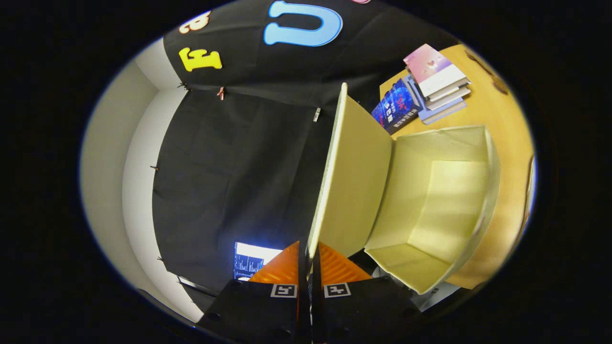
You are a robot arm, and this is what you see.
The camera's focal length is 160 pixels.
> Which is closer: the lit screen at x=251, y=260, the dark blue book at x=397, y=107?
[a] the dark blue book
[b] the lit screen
[a]
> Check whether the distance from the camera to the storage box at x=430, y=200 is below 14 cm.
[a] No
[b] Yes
[a]
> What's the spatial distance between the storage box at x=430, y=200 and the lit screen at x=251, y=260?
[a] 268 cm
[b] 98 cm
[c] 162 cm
[b]
